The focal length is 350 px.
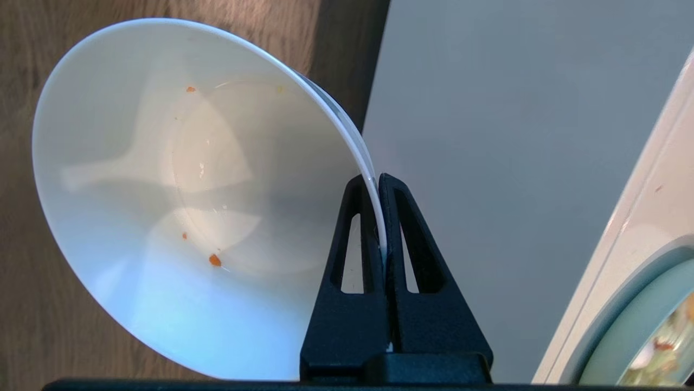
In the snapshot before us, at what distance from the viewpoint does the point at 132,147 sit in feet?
0.516

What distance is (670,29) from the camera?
18.5 cm

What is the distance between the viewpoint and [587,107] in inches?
8.64

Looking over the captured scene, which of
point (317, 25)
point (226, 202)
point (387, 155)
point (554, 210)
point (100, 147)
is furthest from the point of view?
point (317, 25)

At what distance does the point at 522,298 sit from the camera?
0.258m

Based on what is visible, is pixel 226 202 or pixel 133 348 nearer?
pixel 226 202

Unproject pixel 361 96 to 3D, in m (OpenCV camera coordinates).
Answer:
(0.020, -0.162, 0.559)

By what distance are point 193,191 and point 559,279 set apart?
237 mm

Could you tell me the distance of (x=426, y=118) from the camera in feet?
1.136

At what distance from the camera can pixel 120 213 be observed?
16.2cm

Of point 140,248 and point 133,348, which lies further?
point 133,348

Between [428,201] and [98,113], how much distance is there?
0.273 m

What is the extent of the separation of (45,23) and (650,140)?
1.741 feet

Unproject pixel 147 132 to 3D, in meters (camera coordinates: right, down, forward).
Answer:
(-0.091, -0.030, 0.158)

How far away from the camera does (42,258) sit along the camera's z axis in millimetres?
425

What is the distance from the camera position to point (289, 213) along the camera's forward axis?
0.602ft

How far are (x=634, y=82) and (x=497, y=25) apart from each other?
113 mm

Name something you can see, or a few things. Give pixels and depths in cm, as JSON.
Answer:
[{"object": "pale green plate", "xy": [645, 325], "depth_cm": 24.2}, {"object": "dish", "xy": [179, 189], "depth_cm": 18.2}]
